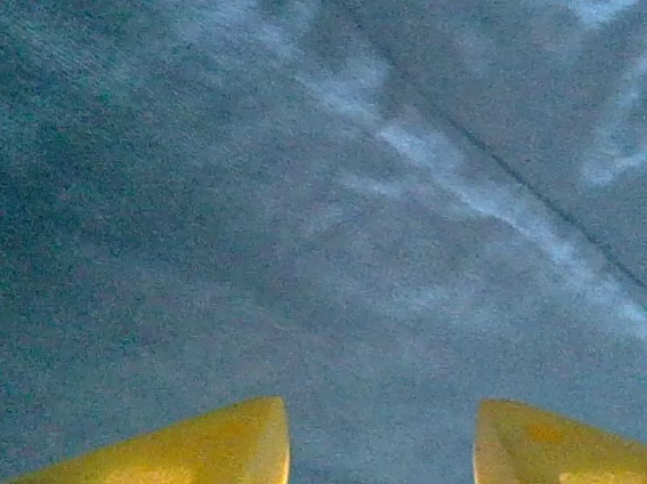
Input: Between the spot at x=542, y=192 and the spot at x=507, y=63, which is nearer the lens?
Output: The spot at x=507, y=63
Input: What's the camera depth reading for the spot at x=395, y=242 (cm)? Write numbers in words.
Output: Fifteen centimetres
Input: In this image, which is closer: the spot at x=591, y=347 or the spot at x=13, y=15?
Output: The spot at x=13, y=15
